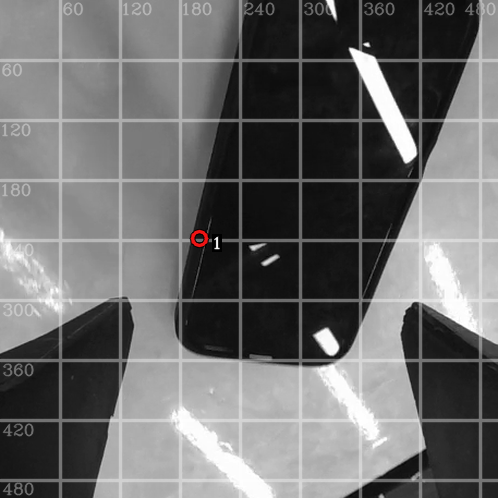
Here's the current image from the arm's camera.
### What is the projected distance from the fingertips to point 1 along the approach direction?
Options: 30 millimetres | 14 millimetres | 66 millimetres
30 millimetres

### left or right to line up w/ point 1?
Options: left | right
left

